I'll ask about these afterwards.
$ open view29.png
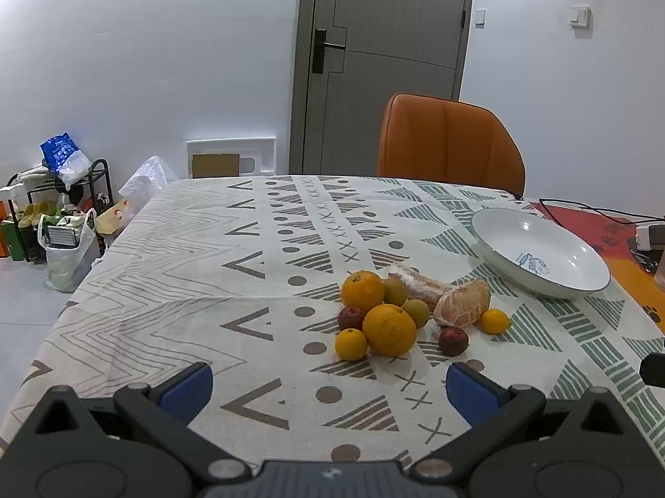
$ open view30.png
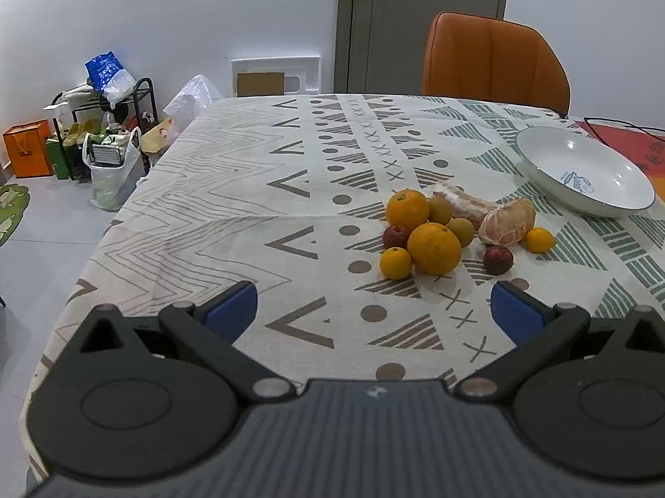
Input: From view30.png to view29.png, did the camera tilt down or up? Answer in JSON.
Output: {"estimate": "up"}
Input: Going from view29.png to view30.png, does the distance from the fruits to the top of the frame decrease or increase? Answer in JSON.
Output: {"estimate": "decrease"}
